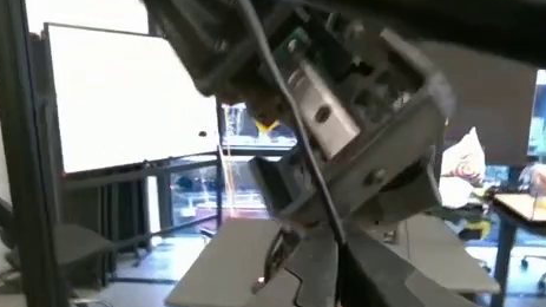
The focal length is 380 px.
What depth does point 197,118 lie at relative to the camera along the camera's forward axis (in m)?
3.11

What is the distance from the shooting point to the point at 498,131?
290.6cm

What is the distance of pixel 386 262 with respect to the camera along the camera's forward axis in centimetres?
7.5

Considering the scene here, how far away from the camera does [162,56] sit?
2820 millimetres

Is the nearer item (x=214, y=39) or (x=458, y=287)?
(x=214, y=39)

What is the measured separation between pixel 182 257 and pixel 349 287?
3277 millimetres

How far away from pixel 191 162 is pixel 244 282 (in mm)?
2263

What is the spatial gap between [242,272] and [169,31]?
3.157 feet

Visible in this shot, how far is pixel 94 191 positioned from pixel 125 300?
2.497 feet

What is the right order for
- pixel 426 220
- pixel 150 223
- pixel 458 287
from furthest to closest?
pixel 150 223 → pixel 426 220 → pixel 458 287

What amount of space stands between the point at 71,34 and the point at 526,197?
2826 mm

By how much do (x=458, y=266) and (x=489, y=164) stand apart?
2.41m

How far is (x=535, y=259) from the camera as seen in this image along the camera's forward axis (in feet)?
9.87

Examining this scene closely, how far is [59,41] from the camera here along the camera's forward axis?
2328 mm

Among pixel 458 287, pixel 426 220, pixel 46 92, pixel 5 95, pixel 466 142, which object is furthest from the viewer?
pixel 466 142

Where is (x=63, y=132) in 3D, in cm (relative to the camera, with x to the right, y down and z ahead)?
(-126.7, -12.2, 240.3)

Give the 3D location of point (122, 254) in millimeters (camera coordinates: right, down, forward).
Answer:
(-1228, 827, 3167)

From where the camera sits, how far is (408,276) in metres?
0.07

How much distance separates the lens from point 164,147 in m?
2.94

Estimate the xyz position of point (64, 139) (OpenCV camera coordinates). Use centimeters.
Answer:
(-126.6, -8.0, 241.3)

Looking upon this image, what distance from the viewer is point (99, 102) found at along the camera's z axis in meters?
2.54

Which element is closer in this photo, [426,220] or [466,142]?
[426,220]

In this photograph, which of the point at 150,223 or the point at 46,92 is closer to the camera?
the point at 46,92
